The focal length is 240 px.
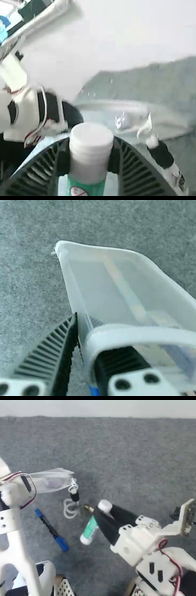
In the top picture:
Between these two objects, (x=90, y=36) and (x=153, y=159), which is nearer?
(x=153, y=159)

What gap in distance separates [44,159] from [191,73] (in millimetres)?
472

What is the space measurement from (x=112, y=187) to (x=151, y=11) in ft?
1.325

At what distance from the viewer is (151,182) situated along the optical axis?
0.092 m

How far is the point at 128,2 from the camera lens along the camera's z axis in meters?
0.582

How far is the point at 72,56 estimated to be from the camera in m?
0.900

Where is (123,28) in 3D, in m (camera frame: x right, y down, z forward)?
(0.071, -0.192, 0.653)

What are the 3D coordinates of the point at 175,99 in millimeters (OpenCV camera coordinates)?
(157, 3, 479)

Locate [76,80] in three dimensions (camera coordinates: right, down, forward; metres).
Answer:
(-0.090, -0.073, 1.007)

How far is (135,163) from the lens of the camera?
103 mm

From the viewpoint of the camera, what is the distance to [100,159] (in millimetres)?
115

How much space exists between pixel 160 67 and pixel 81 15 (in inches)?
11.27

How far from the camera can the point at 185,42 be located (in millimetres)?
574

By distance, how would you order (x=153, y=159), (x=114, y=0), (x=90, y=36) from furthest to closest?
1. (x=90, y=36)
2. (x=114, y=0)
3. (x=153, y=159)

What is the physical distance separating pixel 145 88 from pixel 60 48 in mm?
449

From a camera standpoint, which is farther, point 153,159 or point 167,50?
point 167,50

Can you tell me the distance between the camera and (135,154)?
110mm

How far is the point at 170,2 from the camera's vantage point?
522mm

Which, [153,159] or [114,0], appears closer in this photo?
[153,159]

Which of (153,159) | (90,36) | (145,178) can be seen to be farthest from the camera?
(90,36)

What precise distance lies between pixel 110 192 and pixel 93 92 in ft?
1.243

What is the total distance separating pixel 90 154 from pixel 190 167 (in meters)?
0.288

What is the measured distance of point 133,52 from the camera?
0.698 meters
